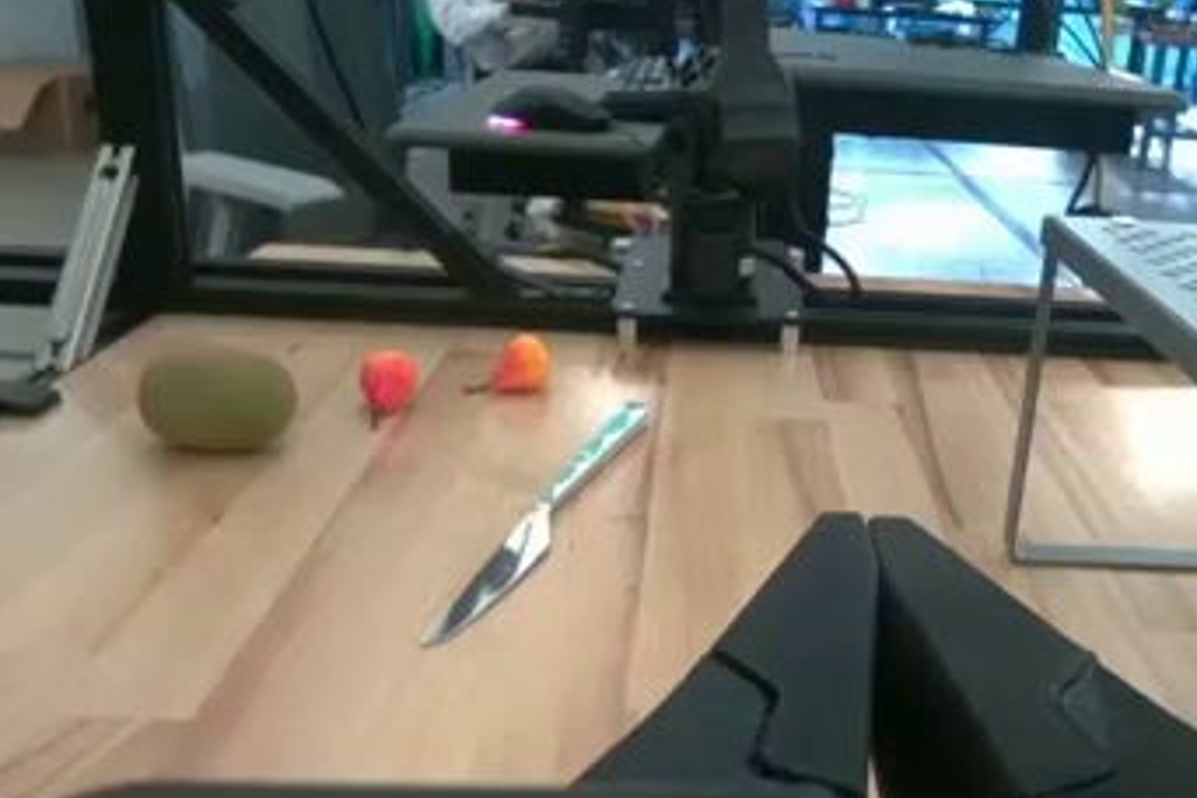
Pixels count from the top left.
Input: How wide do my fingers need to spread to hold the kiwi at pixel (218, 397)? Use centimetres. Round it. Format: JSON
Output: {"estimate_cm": 5}
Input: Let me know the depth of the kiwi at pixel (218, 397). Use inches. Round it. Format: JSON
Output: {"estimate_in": 21}
